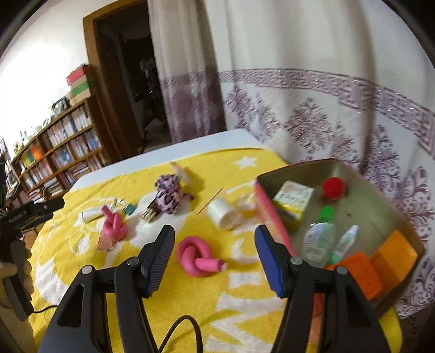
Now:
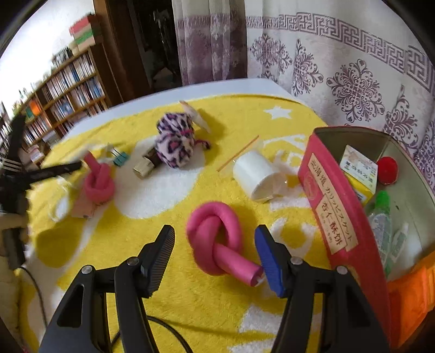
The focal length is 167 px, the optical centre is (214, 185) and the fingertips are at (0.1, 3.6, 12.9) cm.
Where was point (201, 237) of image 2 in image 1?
[185, 258]
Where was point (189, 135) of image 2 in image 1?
[178, 191]
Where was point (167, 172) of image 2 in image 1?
[165, 218]
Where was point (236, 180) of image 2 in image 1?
[209, 218]
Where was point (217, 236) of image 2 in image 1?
[195, 256]
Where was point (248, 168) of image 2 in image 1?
[216, 209]
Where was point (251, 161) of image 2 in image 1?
[217, 204]
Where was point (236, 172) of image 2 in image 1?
[209, 212]
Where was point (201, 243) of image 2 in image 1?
[186, 261]
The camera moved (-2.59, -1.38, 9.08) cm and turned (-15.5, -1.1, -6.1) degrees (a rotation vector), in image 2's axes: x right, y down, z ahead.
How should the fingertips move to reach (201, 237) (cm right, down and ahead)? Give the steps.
Same point in image 1: (185, 258)
Lens distortion: too large to triangulate
Depth by eye: about 12.4 cm
Right of the camera = (x - centre x) * depth / focal length = (201 - 214) * 12.4 / 167 = -1.0 cm
Down from the camera = (y - centre y) * depth / focal length = (237 - 185) * 12.4 / 167 = 3.9 cm
From the fingertips = (right, down, depth) - fingertips = (-1.0, 3.9, 12.4) - (0.1, 3.6, 12.9) = (-1.1, 0.3, -0.5) cm
Between the fingers? yes
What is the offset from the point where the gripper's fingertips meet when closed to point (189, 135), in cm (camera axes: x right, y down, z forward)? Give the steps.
Same point in image 1: (178, 191)
Lens distortion: small
Corrected for the turn = (178, 191) rotated by (15.5, 1.1, 6.1) degrees = (182, 141)
Disparity in x = 182 - 189 = -7 px, too small to triangulate
Depth by eye: about 20.6 cm
Right of the camera: about -3.2 cm
Down from the camera: about -6.4 cm
From the fingertips = (right, down, depth) - fingertips = (-3.2, -6.4, 20.6) - (0.1, 3.6, 12.9) = (-3.3, -10.0, 7.7) cm
Between the fingers? no
